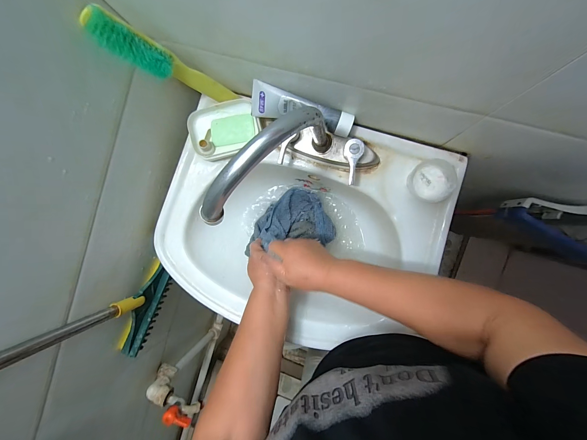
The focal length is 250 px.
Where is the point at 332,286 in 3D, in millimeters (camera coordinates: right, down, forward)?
(54, 92, 342)

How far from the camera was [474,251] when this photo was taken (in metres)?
1.080

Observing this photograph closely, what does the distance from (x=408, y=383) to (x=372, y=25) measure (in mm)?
455

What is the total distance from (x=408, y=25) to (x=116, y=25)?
1.175ft

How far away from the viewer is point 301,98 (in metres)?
0.353

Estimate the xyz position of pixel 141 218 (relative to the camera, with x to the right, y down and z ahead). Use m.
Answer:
(-0.266, -0.003, 0.438)

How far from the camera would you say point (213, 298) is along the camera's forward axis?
45.9 cm

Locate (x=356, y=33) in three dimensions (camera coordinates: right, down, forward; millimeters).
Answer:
(97, -287, 387)

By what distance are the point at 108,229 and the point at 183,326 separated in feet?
1.487

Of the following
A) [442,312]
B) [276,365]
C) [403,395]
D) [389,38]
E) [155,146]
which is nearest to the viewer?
[403,395]

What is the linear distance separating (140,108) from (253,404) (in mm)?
421

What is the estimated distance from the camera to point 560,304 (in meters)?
1.324

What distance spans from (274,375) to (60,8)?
0.462 meters

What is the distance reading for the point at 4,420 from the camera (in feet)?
1.062

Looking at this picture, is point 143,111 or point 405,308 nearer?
point 405,308

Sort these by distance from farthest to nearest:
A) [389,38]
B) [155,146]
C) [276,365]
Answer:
[155,146] > [389,38] > [276,365]

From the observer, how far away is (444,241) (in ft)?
1.290

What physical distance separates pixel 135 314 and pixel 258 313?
10.28 inches

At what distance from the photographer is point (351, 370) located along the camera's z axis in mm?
250

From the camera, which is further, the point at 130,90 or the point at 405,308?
the point at 130,90

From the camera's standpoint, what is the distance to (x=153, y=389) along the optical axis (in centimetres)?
58.1

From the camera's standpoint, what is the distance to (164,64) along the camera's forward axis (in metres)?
0.308

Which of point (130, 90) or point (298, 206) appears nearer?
point (130, 90)
